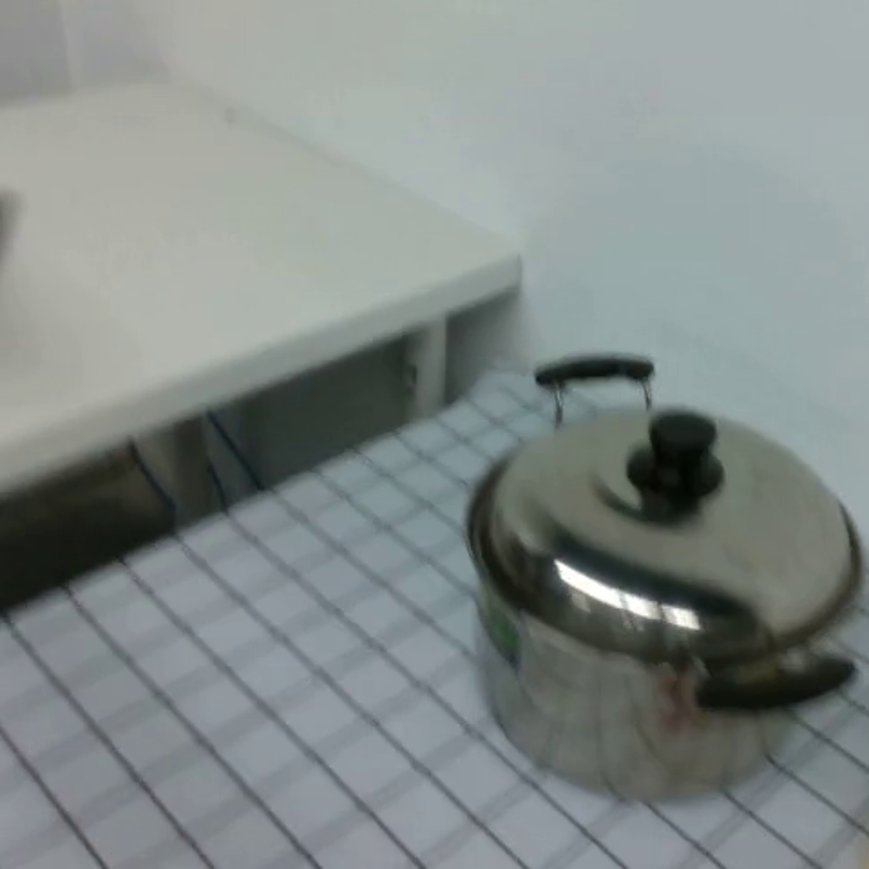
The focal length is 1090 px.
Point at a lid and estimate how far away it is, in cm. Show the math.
Location: (658, 534)
Edges: (478, 534), (851, 534)
Span in the image = 851 - 478 = 373 px
True span ≈ 21.1 cm
Distance from the camera = focal length × true span / span in the image = 1090 × 21.1 / 373 = 61.7 cm
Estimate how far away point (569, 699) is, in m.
0.59
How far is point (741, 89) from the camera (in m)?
0.77
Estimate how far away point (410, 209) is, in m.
1.03
